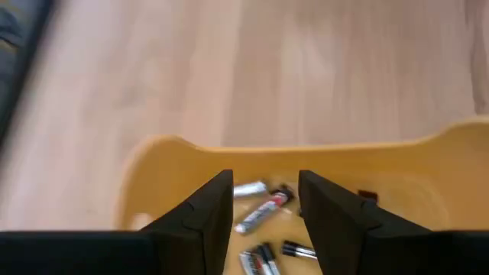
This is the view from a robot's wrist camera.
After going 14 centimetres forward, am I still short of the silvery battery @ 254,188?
No.
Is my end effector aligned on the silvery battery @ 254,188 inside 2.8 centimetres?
No.
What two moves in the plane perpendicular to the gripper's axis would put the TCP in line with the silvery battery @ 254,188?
0.5 centimetres left, then 4.5 centimetres down.
